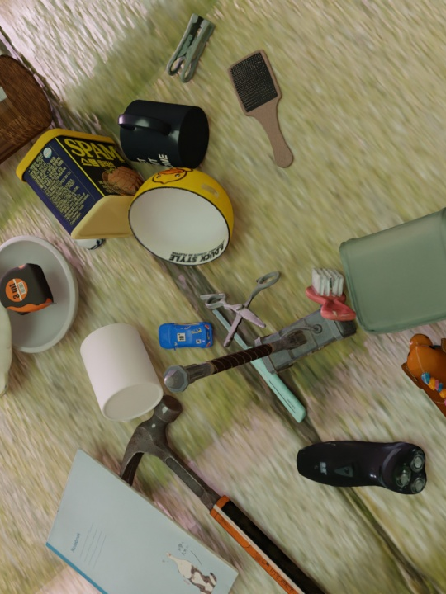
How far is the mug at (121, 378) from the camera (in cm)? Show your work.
Edges: (104, 326), (138, 417)
Real span across the view ≈ 11.8 cm
Span in pixels = √((138 − 104)² + (417 − 326)²) = 97 px
Focal length ≈ 760 px
Distance = focal length × real span / span in pixels = 760 × 11.8 / 97 = 92.5 cm
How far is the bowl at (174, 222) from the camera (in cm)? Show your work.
Edges: (128, 216), (233, 216)
Real span across the view ≈ 11.9 cm
Span in pixels = 233 − 128 = 105 px
Distance = focal length × real span / span in pixels = 760 × 11.9 / 105 = 86.1 cm
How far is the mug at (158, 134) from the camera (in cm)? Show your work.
Edges: (119, 134), (209, 134)
Real span across the view ≈ 10.1 cm
Span in pixels = 209 − 119 = 90 px
Distance = focal length × real span / span in pixels = 760 × 10.1 / 90 = 85.3 cm
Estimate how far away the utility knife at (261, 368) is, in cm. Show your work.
Edges: (216, 309), (303, 420)
Real span across the view ≈ 16.3 cm
Span in pixels = √((303 − 216)² + (420 − 309)²) = 141 px
Distance = focal length × real span / span in pixels = 760 × 16.3 / 141 = 87.9 cm
